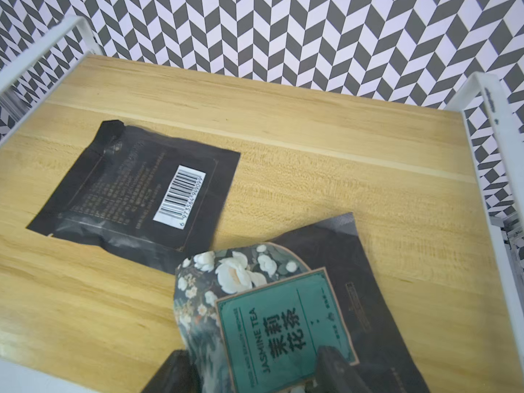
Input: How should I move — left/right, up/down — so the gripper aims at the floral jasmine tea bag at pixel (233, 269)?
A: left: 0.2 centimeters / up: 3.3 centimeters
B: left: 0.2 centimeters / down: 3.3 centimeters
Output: A
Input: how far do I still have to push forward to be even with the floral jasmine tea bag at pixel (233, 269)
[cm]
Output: 0.9 centimeters
